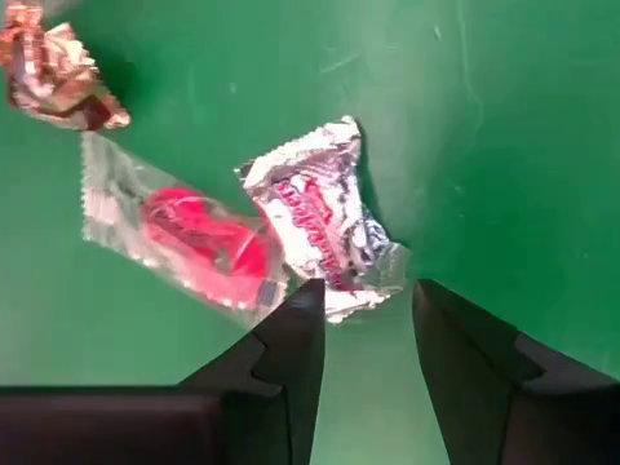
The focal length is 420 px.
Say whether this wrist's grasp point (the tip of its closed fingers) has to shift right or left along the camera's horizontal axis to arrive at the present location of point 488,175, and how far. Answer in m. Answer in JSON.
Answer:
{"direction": "right", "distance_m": 0.029}

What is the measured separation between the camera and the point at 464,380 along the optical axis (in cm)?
7.5

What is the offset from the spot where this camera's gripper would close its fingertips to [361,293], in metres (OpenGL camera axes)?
(-0.004, 0.002, -0.005)

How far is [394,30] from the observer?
11.0 centimetres

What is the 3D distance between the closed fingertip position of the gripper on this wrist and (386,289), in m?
0.01

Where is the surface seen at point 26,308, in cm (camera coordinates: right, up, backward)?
(-10.4, -2.8, -16.1)

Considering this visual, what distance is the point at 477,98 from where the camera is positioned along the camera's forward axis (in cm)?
10.6

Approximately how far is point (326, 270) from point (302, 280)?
1.2 centimetres

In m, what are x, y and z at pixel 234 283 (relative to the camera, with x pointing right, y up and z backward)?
(-0.022, -0.015, -0.129)

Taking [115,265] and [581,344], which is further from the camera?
[115,265]

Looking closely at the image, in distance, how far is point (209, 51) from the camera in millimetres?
126

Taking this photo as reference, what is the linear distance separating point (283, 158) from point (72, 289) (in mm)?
94

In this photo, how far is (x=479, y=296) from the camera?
112mm

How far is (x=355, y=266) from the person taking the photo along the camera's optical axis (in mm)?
111

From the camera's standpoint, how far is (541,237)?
0.346 feet

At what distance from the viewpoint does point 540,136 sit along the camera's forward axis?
0.10 metres

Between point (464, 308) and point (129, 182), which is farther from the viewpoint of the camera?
point (129, 182)

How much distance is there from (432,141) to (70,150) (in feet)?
0.39

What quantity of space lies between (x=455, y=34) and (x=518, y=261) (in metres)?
0.06

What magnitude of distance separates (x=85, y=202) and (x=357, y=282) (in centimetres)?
9.6

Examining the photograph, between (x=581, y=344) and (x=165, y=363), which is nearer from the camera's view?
(x=581, y=344)

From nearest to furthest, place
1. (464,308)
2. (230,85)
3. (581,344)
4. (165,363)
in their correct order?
(464,308) → (581,344) → (230,85) → (165,363)

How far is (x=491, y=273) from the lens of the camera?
0.11 m

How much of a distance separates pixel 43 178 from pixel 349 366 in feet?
0.40

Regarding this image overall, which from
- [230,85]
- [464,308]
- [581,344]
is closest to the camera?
[464,308]

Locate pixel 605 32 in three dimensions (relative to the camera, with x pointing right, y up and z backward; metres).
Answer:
(0.071, 0.048, -0.096)

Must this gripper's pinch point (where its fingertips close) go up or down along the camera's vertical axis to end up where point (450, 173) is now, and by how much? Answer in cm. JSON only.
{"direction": "up", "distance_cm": 3.4}
